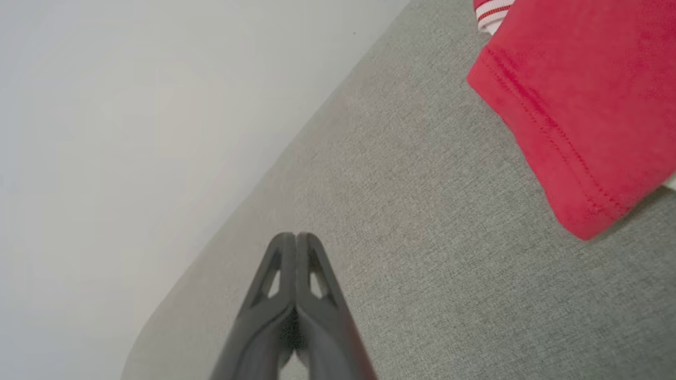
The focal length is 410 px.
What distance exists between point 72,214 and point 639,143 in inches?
27.99

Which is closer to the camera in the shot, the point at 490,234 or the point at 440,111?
the point at 490,234

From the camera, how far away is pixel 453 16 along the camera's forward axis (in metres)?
0.309

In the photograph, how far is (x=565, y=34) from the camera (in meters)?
0.186

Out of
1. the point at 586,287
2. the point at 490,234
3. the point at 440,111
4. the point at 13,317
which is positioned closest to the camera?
the point at 586,287

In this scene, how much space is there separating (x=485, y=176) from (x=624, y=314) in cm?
8.7

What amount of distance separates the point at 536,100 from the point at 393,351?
142mm

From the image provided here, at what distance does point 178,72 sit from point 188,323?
34.1cm

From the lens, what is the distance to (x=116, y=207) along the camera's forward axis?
2.048 ft

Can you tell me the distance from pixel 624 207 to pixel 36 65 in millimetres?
662

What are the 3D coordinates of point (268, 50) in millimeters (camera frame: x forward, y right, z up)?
(589, -102, 206)

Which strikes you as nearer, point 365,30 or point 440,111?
point 440,111

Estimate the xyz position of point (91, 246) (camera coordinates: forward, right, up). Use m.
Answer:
(0.649, -0.414, -0.097)

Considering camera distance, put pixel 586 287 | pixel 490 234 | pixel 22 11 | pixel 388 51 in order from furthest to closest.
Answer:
pixel 22 11, pixel 388 51, pixel 490 234, pixel 586 287

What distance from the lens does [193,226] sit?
2.193 ft

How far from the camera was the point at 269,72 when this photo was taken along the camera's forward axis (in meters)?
0.607

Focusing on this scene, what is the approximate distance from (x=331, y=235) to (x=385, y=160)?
6.7 centimetres

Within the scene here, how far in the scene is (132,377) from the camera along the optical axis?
60.2 cm

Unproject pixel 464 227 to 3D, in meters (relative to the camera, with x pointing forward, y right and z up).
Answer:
(0.218, 0.064, -0.019)

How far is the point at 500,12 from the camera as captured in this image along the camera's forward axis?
0.759 feet

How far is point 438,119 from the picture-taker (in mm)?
267

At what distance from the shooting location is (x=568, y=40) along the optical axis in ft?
0.604

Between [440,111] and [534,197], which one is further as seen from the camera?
[440,111]
